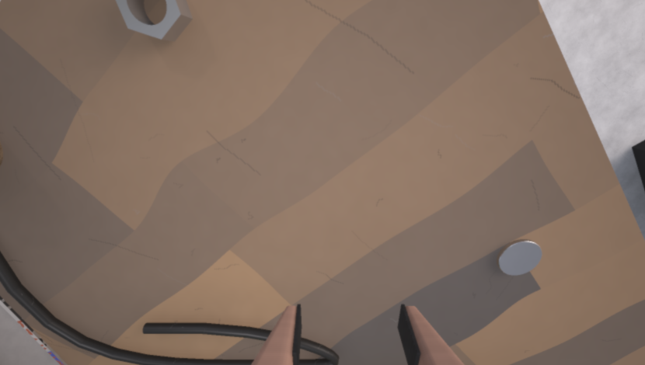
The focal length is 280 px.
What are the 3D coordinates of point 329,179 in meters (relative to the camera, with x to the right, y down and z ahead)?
(0.002, -0.001, 0.107)

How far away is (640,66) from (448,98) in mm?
1242

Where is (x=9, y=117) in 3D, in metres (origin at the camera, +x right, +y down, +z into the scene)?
(-0.109, -0.023, 0.096)

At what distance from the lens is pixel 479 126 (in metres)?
0.100

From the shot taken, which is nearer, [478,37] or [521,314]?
[478,37]

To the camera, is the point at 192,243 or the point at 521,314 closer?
the point at 192,243

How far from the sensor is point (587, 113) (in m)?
0.100

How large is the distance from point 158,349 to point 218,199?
0.317ft

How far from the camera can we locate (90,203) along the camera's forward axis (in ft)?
0.358

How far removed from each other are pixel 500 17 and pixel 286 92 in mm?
72

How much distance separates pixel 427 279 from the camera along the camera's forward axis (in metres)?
0.128

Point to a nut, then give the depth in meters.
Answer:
(162, 30), 0.079 meters

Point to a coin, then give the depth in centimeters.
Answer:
(519, 257), 12.2 centimeters

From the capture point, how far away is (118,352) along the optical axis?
139 mm

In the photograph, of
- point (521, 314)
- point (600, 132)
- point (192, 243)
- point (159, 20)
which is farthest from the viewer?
point (600, 132)

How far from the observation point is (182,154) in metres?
0.102

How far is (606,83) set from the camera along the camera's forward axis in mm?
871

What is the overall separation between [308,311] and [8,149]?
0.135 meters

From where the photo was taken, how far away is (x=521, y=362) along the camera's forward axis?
15.2 centimetres
